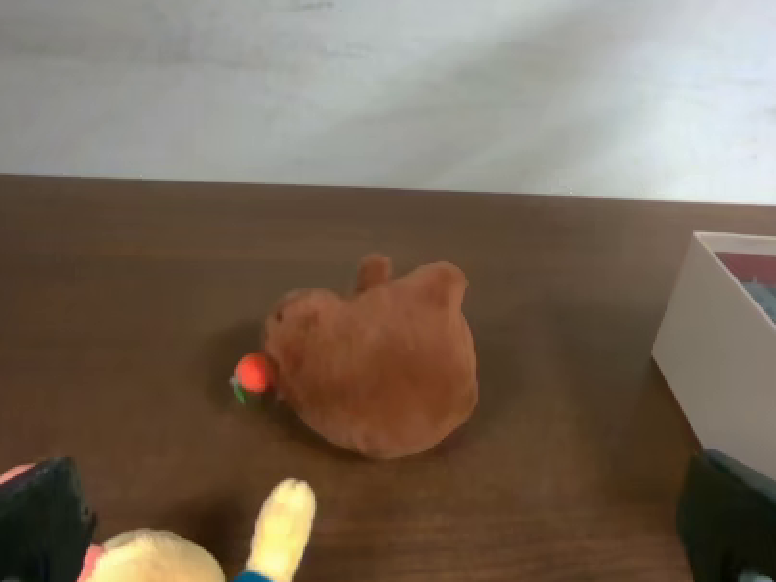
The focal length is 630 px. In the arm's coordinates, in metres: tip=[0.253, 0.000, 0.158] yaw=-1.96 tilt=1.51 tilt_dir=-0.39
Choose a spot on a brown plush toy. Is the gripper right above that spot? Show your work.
Brown plush toy: pixel (373, 360)
Where the gripper would land: below the image
Error right in the image ≈ -0.001 m
Error up in the image ≈ 0.170 m
Image right, in the arm's axes = (cos(yaw), sin(yaw)) = (cos(-1.96), sin(-1.96)) = (-0.379, -0.925)
Image up, in the arm's axes = (-sin(yaw), cos(yaw)) = (0.925, -0.379)
Move = error right × image right + error up × image up = -0.001 × (-0.379, -0.925) + 0.170 × (0.925, -0.379) = (0.158, -0.064) m
New position = tip + move = (0.253, 0.000) + (0.158, -0.064) = (0.411, -0.064) m
Length of the move = √(0.158² + (-0.064)²) = 0.170 m
Lined up (within 0.02 m)? 0.170 ≥ 0.02, so no
